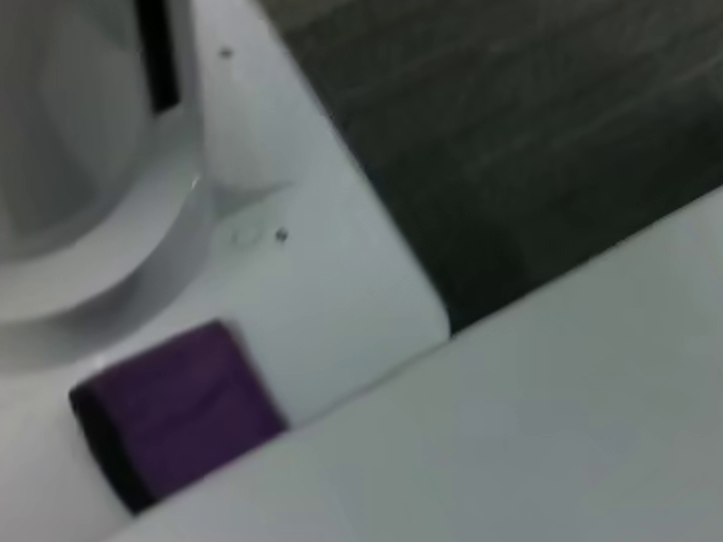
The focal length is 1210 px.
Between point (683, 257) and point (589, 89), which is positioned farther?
point (589, 89)

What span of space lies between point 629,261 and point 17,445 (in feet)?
1.831

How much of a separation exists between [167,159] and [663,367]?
18.25 inches

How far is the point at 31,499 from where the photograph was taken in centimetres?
73.0

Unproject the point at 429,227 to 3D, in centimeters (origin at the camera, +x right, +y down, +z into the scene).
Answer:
(6.0, -3.9, 106.9)

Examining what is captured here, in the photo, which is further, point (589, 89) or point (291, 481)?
point (589, 89)

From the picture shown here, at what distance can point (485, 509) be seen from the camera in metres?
0.235

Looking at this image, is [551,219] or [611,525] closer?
[611,525]

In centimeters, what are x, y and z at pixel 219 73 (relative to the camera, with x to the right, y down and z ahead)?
(-9.5, -13.3, 82.9)

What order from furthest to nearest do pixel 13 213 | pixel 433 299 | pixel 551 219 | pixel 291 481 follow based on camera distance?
pixel 551 219 > pixel 433 299 > pixel 13 213 > pixel 291 481

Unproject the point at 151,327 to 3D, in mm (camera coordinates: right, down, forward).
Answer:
(-129, 35, 768)

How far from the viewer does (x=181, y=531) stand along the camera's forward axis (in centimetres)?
23.0

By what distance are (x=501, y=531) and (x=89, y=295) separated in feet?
1.601

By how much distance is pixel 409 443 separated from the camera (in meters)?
0.239

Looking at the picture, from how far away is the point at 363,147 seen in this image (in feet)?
3.596

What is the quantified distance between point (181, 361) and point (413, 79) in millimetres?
473

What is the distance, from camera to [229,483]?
234mm

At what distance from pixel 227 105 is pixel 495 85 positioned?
0.378 metres

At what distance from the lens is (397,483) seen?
0.236 meters

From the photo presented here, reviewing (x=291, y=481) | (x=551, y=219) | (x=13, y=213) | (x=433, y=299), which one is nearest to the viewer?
(x=291, y=481)

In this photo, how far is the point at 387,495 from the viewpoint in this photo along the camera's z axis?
0.235 meters

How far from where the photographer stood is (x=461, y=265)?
1057 millimetres

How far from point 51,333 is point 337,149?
0.224 m
